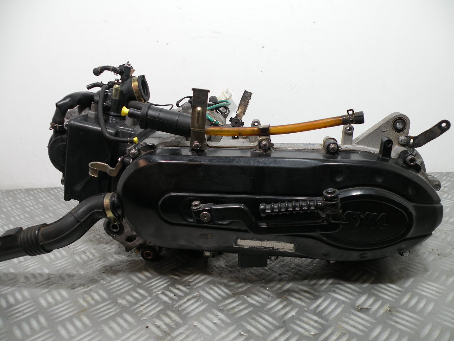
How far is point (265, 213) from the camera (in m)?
0.45
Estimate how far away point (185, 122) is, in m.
0.48
